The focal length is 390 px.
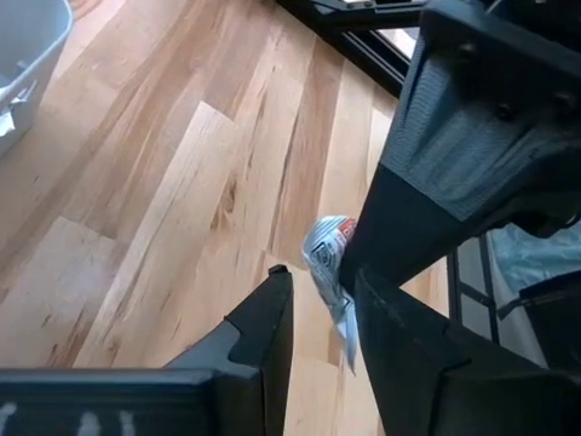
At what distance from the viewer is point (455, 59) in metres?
0.102

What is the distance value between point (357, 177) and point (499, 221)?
11.74 inches

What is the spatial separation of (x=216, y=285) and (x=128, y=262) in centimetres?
5.9

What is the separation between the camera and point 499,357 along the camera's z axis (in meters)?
0.060

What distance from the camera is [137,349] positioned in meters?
0.223

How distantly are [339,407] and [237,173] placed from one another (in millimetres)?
195

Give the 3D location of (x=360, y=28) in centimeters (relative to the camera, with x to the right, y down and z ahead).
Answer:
(8.2, -22.4, 46.3)

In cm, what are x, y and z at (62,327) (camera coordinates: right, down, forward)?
(-12.1, 5.8, 20.5)

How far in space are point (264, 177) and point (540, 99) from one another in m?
0.254

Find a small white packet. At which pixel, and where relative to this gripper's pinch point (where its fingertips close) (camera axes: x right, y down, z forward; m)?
(332,273), offset (0.003, -0.003, 0.010)

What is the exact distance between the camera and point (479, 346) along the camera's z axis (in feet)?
0.209

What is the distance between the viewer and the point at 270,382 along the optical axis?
65mm

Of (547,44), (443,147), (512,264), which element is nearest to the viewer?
(547,44)

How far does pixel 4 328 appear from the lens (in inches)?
7.51

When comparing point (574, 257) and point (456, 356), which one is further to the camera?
point (574, 257)

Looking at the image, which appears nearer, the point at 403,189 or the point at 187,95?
the point at 403,189

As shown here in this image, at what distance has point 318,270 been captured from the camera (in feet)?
0.390

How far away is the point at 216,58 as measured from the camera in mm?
352
